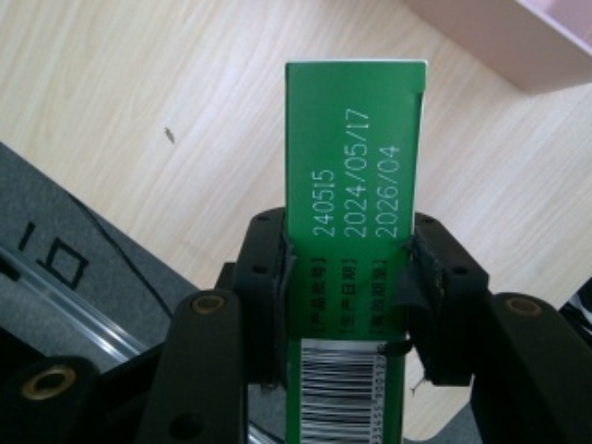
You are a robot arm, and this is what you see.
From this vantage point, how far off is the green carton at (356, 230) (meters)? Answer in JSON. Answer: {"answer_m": 0.091}
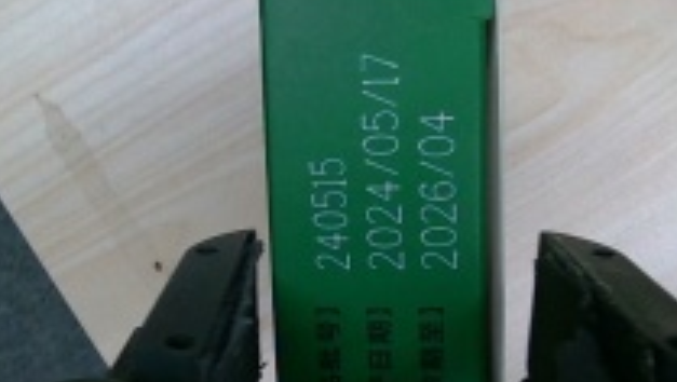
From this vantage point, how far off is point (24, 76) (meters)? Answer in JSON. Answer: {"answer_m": 0.234}
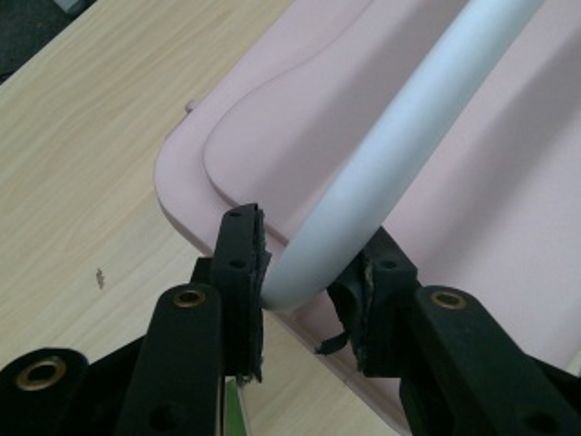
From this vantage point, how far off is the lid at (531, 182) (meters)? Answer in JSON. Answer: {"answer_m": 0.142}
